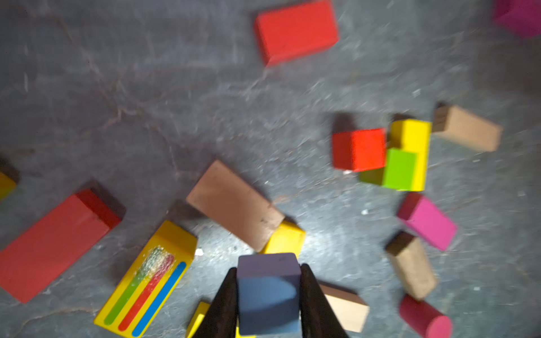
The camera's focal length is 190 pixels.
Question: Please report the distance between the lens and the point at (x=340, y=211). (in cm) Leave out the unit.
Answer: 17.6

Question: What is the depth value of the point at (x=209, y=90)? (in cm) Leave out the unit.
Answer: 14.2

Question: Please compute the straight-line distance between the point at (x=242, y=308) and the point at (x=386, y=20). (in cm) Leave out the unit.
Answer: 23.8

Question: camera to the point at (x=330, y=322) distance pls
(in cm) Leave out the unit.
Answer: 6.2

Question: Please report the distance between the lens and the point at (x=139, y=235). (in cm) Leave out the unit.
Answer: 13.7

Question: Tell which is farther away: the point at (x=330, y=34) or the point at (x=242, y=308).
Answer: point at (x=330, y=34)

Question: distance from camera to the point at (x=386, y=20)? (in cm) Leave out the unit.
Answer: 17.4

